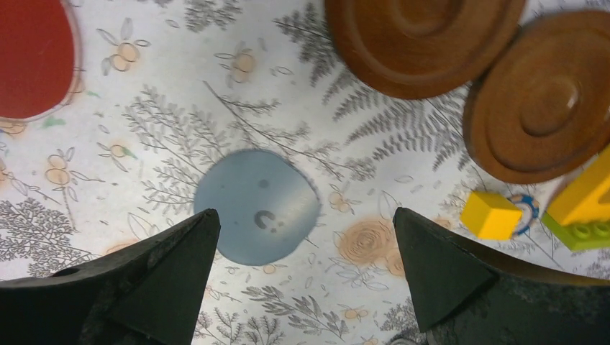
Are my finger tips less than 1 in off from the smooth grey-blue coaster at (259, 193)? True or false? false
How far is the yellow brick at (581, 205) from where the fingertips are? ~8.1 in
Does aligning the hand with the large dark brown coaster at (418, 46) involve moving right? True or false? true
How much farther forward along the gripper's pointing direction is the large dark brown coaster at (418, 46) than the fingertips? ~3.3 in
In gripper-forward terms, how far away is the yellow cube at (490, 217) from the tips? ~1.2 in
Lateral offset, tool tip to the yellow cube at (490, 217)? right 4.9 in
